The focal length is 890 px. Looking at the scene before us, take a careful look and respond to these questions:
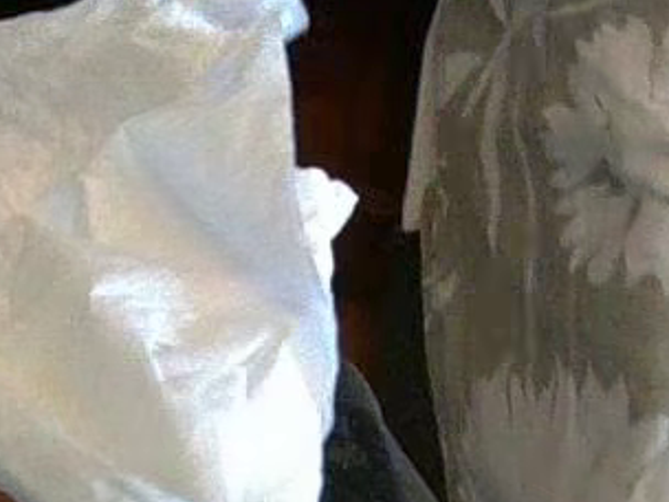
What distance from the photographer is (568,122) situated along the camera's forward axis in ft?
1.22

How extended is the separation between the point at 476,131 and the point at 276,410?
40.9 cm

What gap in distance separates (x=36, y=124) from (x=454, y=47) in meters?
0.43

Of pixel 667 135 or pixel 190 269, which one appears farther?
pixel 667 135

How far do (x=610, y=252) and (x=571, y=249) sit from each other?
23 millimetres

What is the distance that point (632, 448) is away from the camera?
31.6 cm

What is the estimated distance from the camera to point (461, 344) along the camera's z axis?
0.45 m

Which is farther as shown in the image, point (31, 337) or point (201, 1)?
point (201, 1)

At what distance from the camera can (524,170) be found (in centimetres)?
40.8

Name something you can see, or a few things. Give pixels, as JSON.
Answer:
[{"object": "crumpled white tissue", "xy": [117, 304]}]

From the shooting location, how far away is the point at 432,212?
511mm

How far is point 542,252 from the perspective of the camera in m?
0.39

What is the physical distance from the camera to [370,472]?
0.06 meters

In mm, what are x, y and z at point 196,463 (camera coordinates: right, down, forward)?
(-9, 14, 58)

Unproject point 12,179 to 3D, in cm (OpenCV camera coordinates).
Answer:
(-2.9, -0.7, 7.9)

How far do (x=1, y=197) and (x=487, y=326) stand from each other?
1.205 ft

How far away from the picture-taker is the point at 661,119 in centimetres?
33.4

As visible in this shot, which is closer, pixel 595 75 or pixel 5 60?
pixel 5 60
